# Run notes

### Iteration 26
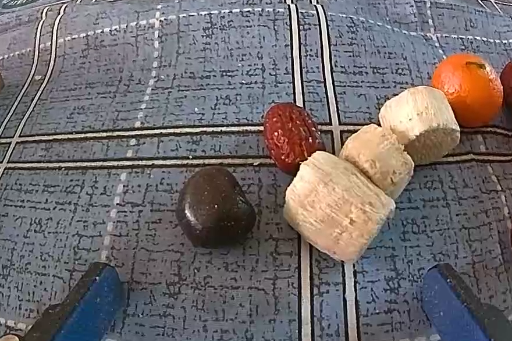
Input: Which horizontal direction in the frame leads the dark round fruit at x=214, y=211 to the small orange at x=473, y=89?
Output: right
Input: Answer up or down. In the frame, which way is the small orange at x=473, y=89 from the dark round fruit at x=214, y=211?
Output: up

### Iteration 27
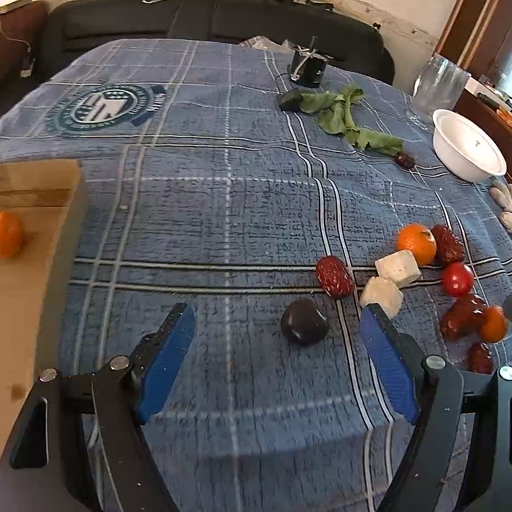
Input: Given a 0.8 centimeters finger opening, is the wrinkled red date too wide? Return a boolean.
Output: True
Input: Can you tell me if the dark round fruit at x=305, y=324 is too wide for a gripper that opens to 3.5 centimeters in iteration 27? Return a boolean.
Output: False
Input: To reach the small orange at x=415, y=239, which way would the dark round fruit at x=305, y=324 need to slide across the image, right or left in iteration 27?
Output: right
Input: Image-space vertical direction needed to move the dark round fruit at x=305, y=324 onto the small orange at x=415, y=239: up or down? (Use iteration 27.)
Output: up
